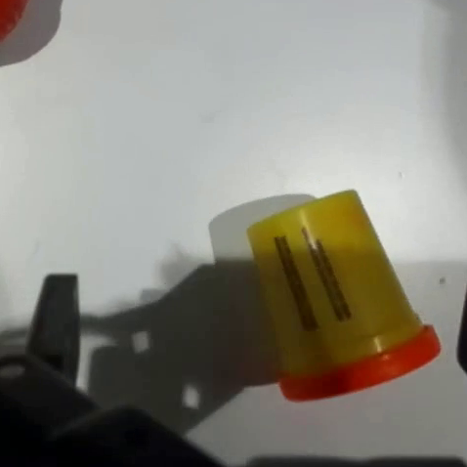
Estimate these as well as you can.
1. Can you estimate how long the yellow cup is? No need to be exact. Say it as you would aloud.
six centimetres
